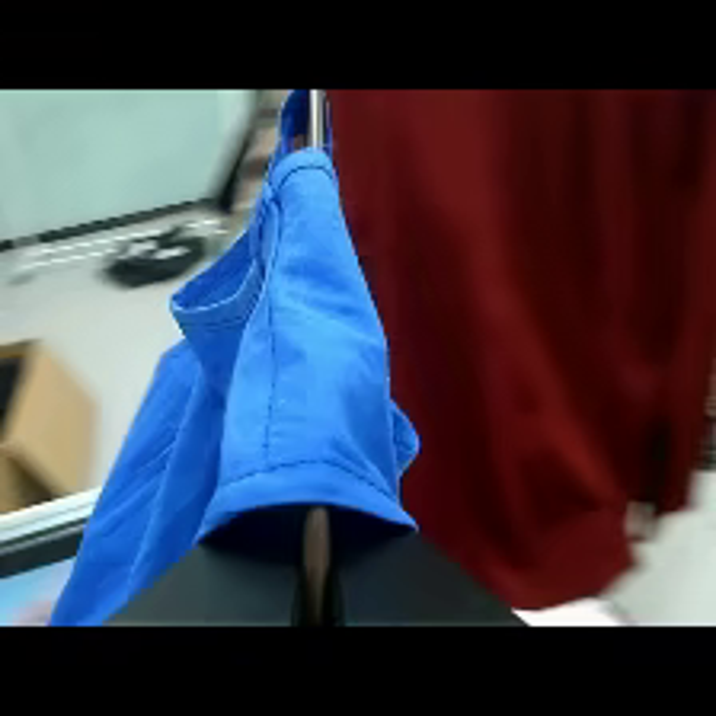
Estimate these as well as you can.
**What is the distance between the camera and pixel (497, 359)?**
57.6 centimetres

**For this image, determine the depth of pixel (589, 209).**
57.6 centimetres

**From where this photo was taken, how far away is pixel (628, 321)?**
61.6 centimetres

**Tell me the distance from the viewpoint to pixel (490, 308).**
56.3 centimetres

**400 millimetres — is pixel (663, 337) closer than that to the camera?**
no

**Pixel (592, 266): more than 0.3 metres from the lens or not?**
yes

